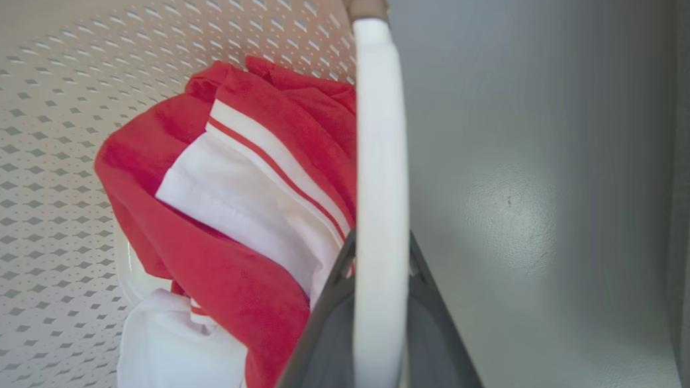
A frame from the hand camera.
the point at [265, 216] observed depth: 16 cm
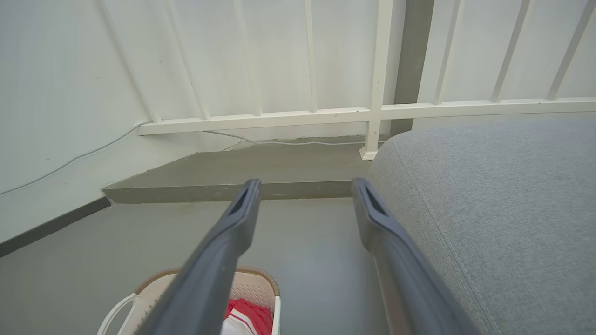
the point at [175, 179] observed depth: 86 cm
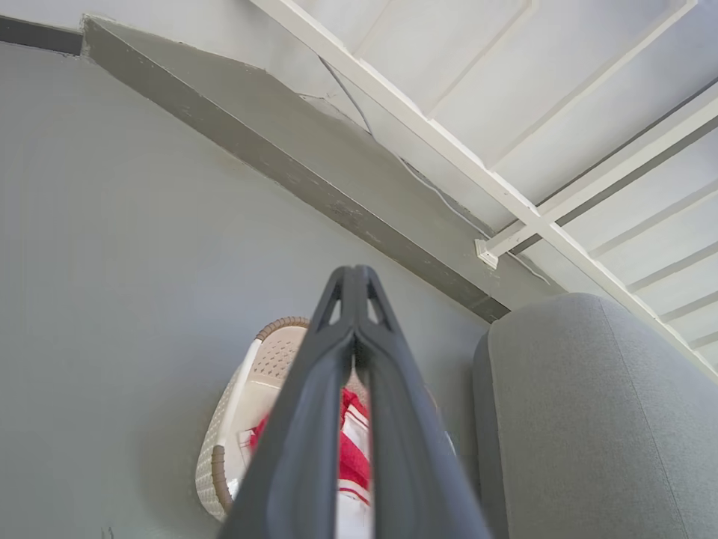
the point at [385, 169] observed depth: 96 cm
